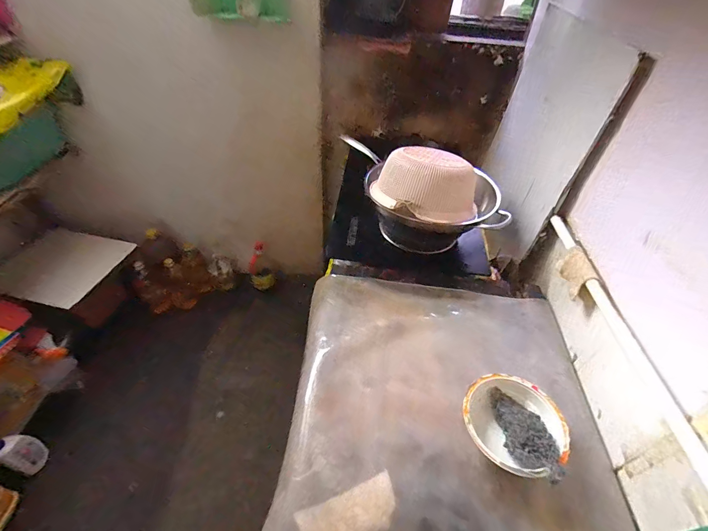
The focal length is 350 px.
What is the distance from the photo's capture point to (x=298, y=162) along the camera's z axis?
1.66 m

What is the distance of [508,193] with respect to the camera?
1.06 metres

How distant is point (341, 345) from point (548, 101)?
0.86 m

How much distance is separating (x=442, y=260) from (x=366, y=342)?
417 mm

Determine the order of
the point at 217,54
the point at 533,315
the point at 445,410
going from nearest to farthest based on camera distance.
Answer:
the point at 445,410 < the point at 533,315 < the point at 217,54

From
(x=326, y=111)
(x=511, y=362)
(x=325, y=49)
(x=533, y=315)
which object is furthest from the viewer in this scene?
(x=326, y=111)

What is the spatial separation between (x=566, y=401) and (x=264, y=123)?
134.8 centimetres

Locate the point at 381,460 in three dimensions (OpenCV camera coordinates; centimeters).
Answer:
(4.3, 30.5, 55.0)

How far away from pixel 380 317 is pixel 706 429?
1.662 ft

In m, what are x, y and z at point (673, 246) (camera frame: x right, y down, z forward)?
(0.472, -0.028, 0.523)

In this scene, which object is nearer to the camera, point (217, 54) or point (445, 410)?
point (445, 410)

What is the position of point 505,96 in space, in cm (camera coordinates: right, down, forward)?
(57.2, -63.9, 133.5)

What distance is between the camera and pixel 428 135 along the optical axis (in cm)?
149.8

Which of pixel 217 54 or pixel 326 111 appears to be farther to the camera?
pixel 326 111

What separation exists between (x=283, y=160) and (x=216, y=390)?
3.345ft

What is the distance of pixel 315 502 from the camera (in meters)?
0.51

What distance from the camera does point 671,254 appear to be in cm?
52.3

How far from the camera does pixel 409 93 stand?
4.703ft

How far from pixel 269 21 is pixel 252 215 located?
0.81 m

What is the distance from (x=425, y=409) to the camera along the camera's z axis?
0.62 m

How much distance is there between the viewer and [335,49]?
4.293 ft

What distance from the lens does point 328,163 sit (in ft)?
5.22

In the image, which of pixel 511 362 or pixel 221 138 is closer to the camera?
pixel 511 362
